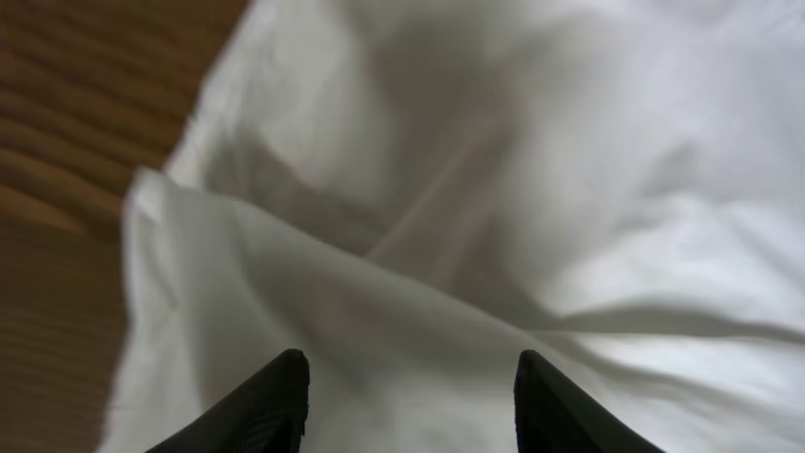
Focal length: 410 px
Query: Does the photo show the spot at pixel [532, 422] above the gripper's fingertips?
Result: no
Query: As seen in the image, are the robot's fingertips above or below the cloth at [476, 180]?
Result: below
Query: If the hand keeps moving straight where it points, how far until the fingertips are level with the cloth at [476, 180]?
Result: 8.9 cm
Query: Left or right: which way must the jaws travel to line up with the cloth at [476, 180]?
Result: right
